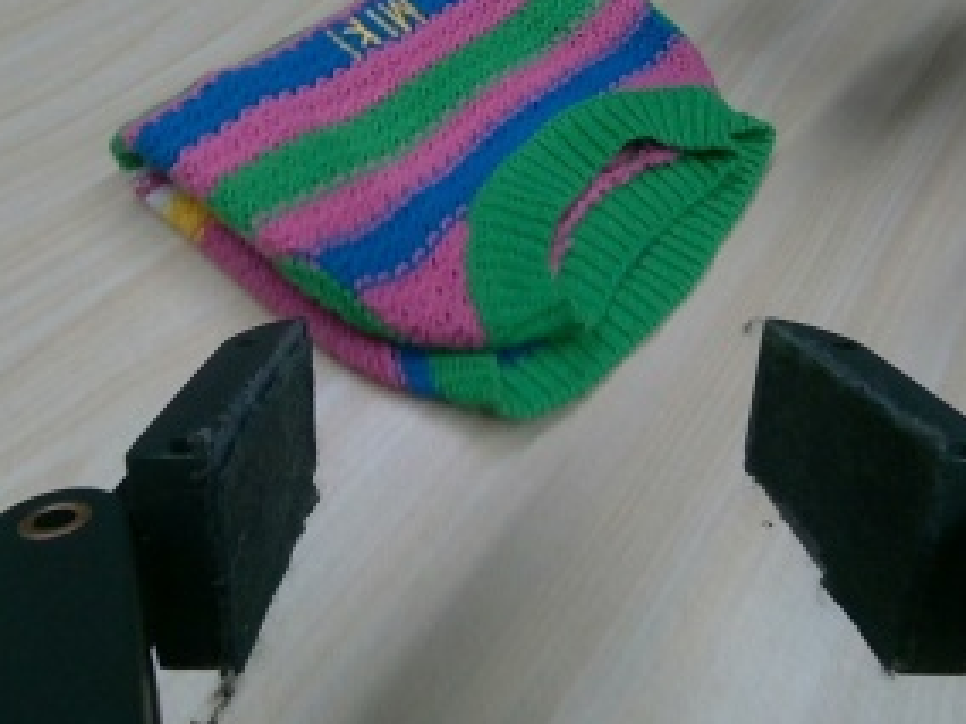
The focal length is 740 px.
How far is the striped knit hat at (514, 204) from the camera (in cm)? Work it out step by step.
Actual size ≈ 13.0 cm
Edges: (313, 28), (651, 324)
Apparent size = √((651 − 313)² + (324 − 28)²) = 449 px
Distance from the camera = focal length × actual size ÷ apparent size = 740 × 13.0 ÷ 449 = 21.4 cm
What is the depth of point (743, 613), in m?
0.156
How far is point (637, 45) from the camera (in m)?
0.242
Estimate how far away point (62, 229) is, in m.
0.198
